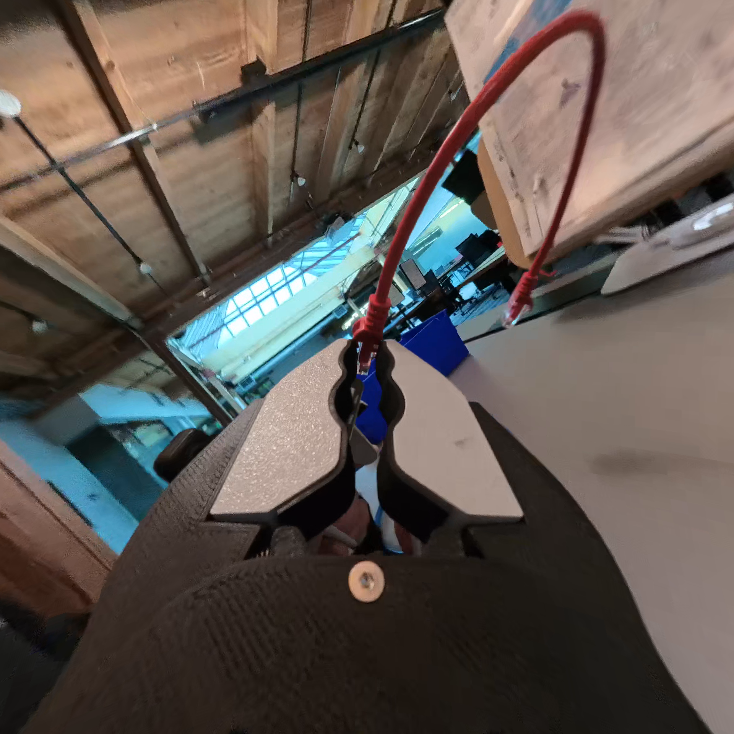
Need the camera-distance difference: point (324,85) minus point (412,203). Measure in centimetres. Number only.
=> 355.5
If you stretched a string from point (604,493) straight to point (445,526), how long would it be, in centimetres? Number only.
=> 18.3
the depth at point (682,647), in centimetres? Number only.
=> 11.7
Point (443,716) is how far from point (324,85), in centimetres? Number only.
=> 498.5
